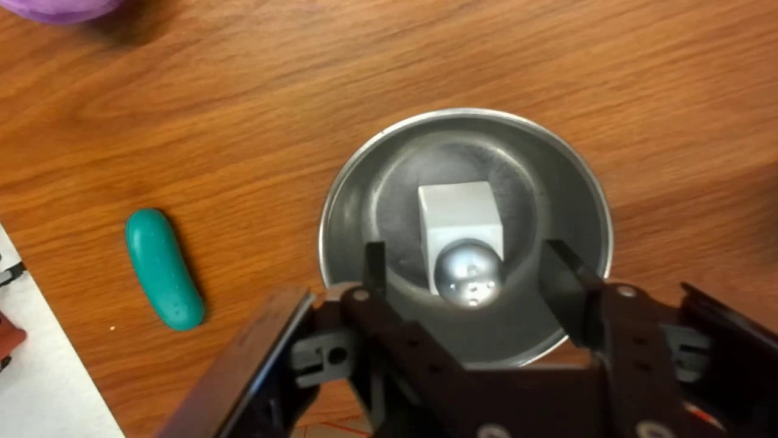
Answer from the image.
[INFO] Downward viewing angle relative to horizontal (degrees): 71°
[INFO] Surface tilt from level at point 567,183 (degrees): 78°
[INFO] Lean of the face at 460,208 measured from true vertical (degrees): 4°
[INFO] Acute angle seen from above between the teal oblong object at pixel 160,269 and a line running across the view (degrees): 76°
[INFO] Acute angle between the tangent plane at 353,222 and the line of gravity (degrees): 19°
